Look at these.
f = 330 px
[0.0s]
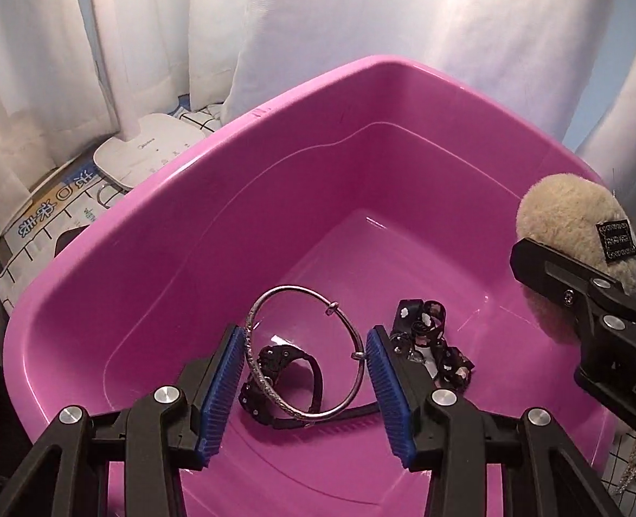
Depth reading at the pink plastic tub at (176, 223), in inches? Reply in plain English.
I'd estimate 6.2 inches.
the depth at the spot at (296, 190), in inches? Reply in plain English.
Estimated at 9.9 inches.
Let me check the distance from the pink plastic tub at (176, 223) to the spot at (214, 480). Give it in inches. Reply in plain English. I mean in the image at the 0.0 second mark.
~8.2 inches
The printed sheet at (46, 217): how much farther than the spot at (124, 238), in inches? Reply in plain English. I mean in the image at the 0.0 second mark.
By about 8.1 inches.
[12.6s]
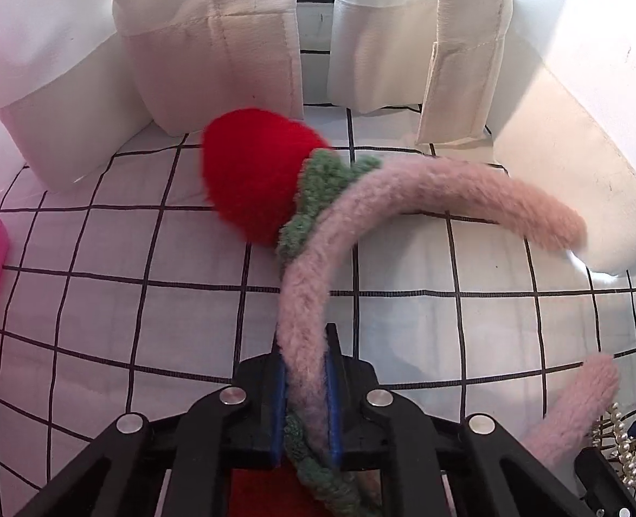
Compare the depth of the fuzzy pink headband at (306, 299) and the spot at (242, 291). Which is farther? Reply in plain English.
The spot at (242, 291) sits farther back.
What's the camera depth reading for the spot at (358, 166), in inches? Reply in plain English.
Roughly 5.4 inches.
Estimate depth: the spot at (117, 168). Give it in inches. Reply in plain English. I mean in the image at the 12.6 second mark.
Roughly 6.4 inches.
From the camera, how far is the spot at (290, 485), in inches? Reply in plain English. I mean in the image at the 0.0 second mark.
I'd say 8.9 inches.
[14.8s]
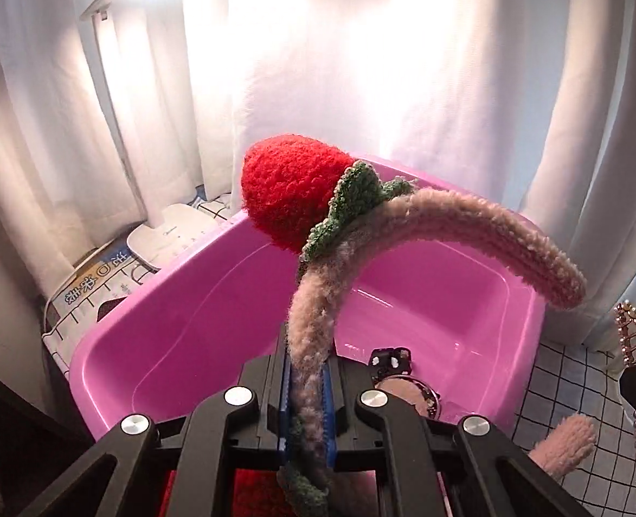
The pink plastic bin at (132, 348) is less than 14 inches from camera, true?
yes
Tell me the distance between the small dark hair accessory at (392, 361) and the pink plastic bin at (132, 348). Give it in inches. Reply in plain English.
Just about 10.6 inches.
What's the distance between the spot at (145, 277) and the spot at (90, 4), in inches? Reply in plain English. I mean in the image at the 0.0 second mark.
That's roughly 13.8 inches.
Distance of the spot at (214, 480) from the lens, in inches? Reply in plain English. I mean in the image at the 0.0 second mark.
Approximately 8.6 inches.
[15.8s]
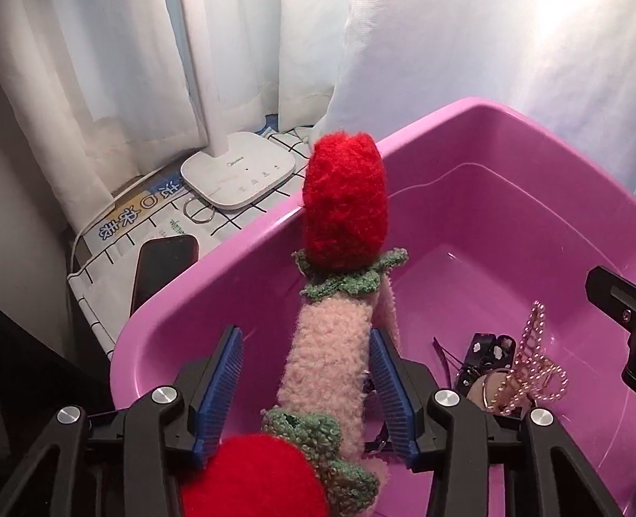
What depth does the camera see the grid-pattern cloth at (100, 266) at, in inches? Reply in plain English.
Roughly 14.6 inches.
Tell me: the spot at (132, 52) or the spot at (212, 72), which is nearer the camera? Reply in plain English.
Closer: the spot at (132, 52)
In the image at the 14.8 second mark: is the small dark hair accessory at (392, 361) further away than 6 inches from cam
yes
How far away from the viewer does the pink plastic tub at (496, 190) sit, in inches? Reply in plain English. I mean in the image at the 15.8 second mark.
The pink plastic tub at (496, 190) sits about 11.7 inches away.
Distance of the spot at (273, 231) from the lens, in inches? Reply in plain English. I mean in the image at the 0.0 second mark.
Somewhere near 10.0 inches.
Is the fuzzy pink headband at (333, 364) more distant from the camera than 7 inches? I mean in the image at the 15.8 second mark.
no
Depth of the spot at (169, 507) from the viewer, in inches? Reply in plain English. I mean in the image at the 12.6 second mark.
Around 1.7 inches.
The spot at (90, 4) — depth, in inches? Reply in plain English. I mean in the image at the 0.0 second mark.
Somewhere near 8.9 inches.
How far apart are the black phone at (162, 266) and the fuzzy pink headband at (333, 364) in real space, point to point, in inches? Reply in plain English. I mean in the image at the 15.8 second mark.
Roughly 12.4 inches in a straight line.
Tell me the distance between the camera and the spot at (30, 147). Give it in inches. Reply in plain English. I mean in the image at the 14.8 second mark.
Roughly 14.0 inches from the viewpoint.
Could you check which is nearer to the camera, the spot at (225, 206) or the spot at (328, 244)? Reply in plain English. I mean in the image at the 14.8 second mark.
Looks like the spot at (328, 244).
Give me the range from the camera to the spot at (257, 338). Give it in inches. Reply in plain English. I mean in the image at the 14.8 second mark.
Roughly 14.4 inches.
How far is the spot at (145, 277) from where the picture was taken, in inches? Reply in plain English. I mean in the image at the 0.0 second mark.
Somewhere near 6.1 inches.
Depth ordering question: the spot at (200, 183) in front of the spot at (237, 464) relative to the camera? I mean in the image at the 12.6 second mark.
no
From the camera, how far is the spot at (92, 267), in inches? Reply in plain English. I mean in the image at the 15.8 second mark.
14.6 inches from the camera.
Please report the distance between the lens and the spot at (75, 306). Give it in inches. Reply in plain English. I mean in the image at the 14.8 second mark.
I'd say 17.0 inches.
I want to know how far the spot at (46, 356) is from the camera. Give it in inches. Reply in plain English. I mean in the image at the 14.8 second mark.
Its depth is about 19.5 inches.
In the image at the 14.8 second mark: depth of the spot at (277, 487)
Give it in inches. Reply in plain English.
Roughly 3.1 inches from the viewpoint.
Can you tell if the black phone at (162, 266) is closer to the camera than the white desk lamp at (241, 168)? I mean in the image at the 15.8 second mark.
yes
